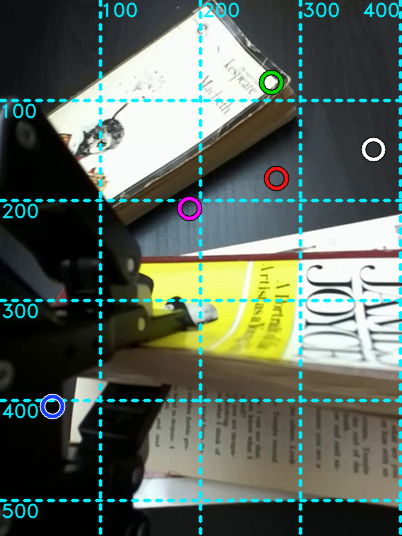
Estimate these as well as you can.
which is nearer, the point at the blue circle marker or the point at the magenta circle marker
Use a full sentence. Of the point at the blue circle marker and the point at the magenta circle marker, the one in front from the camera's view is the point at the blue circle marker.
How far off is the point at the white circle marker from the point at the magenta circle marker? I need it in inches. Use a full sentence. The straight-line distance between the point at the magenta circle marker and the point at the white circle marker is 4.5 in.
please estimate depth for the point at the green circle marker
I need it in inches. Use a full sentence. The range from the camera to the point at the green circle marker is 9.8 in.
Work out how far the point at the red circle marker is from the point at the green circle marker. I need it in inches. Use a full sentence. The point at the green circle marker lies at a distance from the point at the red circle marker of about 2.3 in.
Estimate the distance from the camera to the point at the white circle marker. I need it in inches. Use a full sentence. From the viewpoint of this photo, the point at the white circle marker is 9.4 in away.
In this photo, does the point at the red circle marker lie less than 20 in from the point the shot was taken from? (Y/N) Y.
